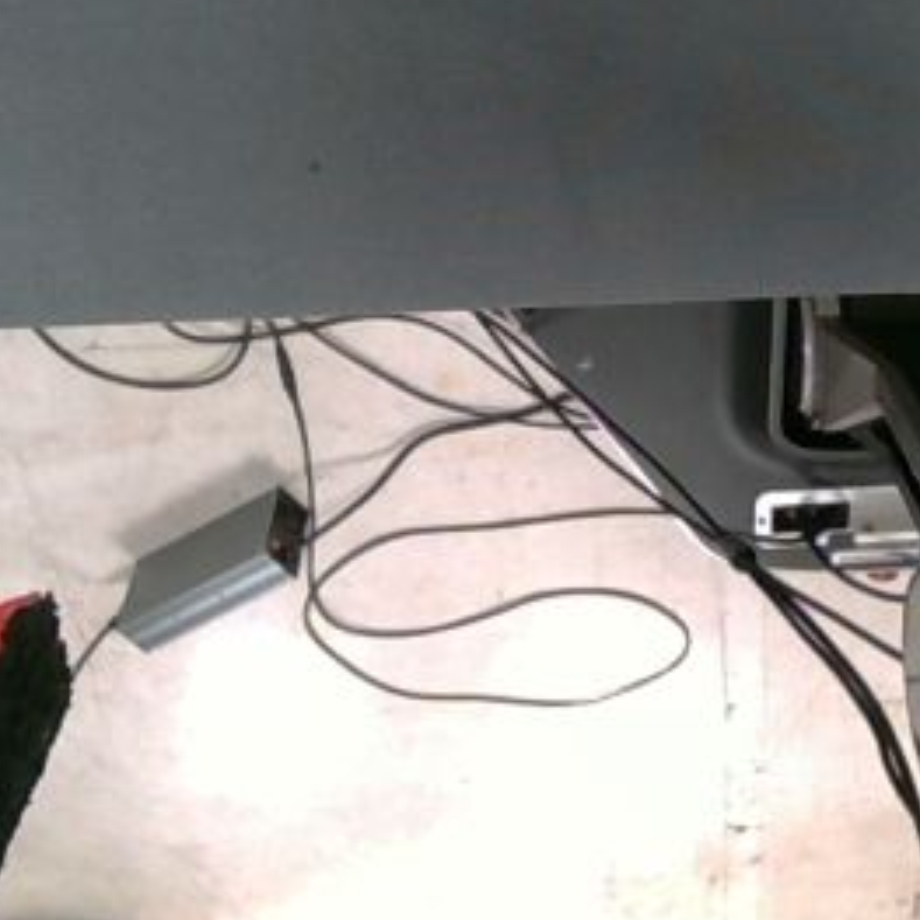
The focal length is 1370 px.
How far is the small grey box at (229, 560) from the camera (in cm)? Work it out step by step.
Physical size ≈ 23.8 cm
Edges: (117, 620), (305, 520)
Size in the image = √((305 − 117)² + (620 − 520)²) = 213 px
Depth = focal length × physical size ÷ size in the image = 1370 × 23.8 ÷ 213 = 153.1 cm
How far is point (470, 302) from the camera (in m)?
0.241
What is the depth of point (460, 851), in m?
1.910
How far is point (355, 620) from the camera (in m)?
1.618
